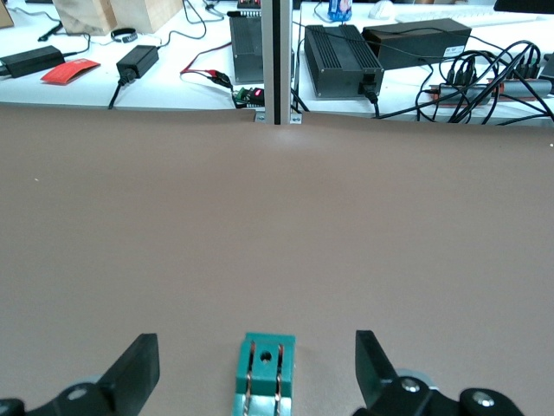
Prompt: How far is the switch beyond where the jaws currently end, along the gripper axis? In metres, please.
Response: 0.067m

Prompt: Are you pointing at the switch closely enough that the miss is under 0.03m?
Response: No

